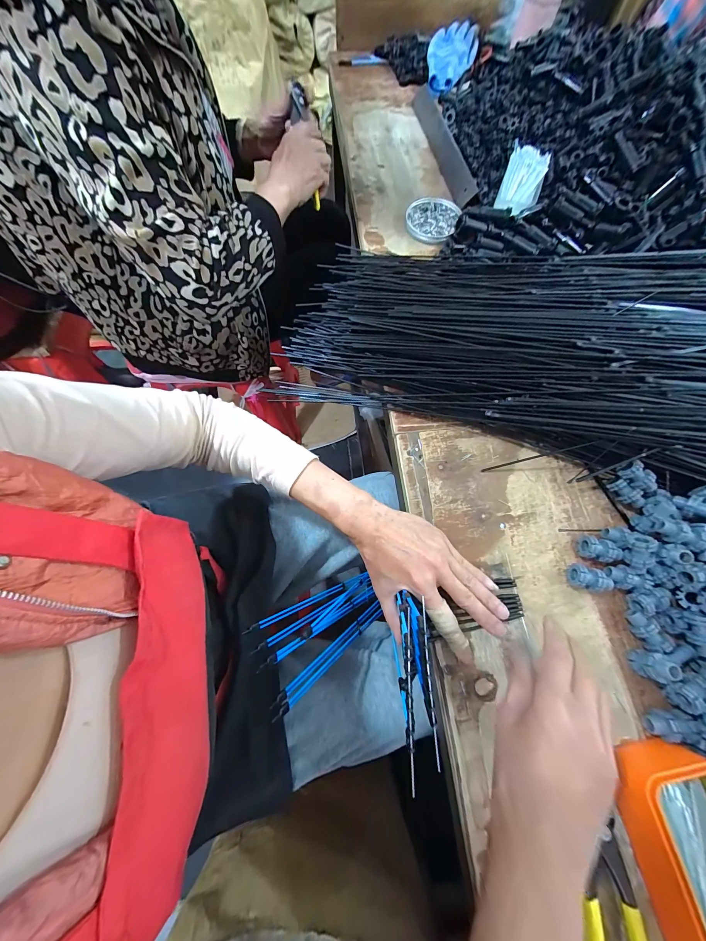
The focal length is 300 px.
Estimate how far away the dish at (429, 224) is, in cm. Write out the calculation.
Opposite edges: (405, 214), (461, 214)
Real size ≈ 9.2 cm
Size in the image = 461 − 405 = 56 px
Depth = focal length × real size ÷ size in the image = 300 × 9.2 ÷ 56 = 49.3 cm
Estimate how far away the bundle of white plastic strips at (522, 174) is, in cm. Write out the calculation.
Opposite edges: (535, 147), (512, 215)
Real size ≈ 11.6 cm
Size in the image = √((535 − 512)² + (215 − 147)²) = 72 px
Depth = focal length × real size ÷ size in the image = 300 × 11.6 ÷ 72 = 48.3 cm
